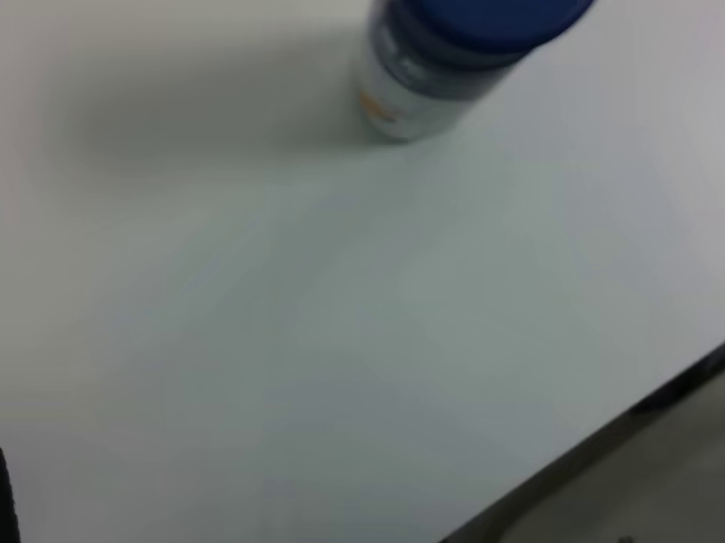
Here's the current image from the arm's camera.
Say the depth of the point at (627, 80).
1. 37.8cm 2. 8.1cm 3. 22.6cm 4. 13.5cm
1
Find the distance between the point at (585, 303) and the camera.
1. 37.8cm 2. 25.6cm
1
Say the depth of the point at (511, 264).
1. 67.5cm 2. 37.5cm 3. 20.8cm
2
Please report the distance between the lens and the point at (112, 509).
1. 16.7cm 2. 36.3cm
2
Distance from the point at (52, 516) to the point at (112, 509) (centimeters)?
2.3cm
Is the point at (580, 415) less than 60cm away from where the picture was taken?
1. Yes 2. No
1
